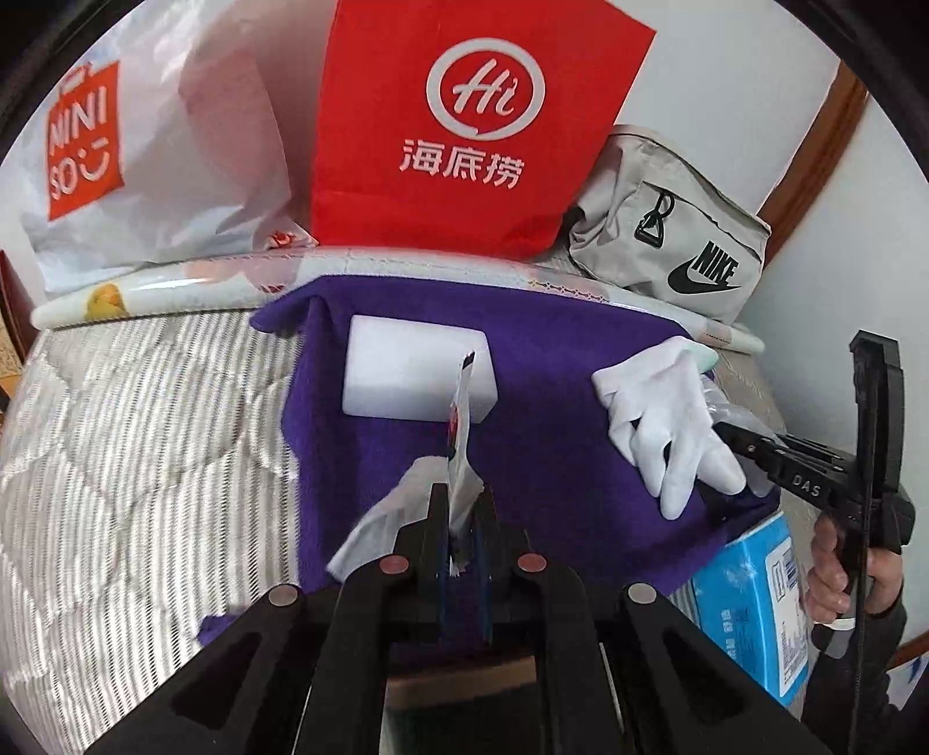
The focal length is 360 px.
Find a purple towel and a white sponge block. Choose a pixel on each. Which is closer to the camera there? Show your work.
Purple towel: pixel (550, 462), depth ≈ 21.3 cm
White sponge block: pixel (401, 365), depth ≈ 18.2 cm
Depths: 18.2 < 21.3
Answer: white sponge block
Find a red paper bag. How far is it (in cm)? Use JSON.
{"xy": [463, 126], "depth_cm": 20.0}
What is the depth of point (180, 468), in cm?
14.9
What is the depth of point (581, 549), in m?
0.187
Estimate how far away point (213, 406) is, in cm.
17.4
